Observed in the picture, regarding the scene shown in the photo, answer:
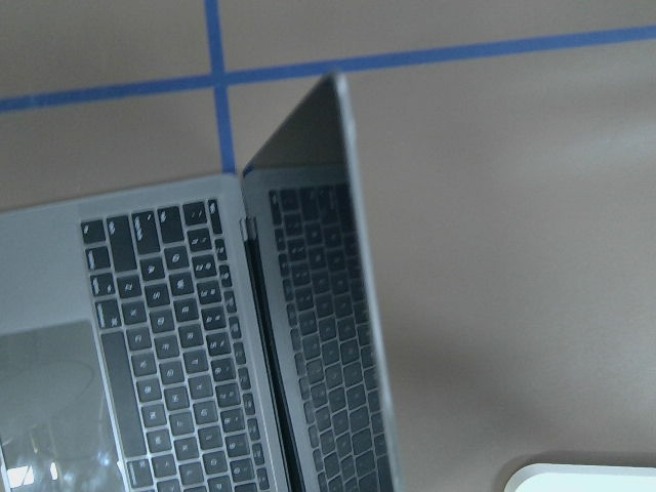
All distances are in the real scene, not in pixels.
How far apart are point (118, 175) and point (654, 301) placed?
0.410 m

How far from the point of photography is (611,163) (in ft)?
1.148

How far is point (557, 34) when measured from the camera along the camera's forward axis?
34.5 cm

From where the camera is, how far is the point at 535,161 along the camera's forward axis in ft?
1.149

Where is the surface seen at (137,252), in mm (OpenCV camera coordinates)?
(-138, 3, 344)

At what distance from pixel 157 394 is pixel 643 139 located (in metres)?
0.404

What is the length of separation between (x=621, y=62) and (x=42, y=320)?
0.465 m

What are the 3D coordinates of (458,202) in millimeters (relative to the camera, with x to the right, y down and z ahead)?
(97, -34, 352)

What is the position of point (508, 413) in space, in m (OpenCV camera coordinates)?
(0.137, 0.125, 0.359)

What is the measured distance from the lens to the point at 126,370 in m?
0.349

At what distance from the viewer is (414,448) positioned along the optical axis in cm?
36.1

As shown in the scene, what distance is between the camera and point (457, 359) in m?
0.357

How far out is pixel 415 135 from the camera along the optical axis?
0.349 meters

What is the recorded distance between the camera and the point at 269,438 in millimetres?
354

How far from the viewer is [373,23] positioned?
0.345 meters

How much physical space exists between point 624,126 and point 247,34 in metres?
0.285

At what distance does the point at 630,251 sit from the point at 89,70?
421 mm
